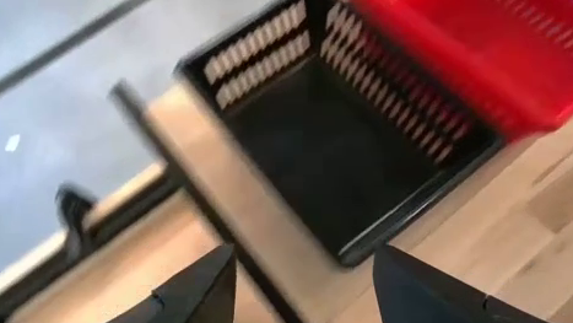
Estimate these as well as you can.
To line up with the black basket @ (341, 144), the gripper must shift right.
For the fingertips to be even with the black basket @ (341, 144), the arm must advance 170 mm.
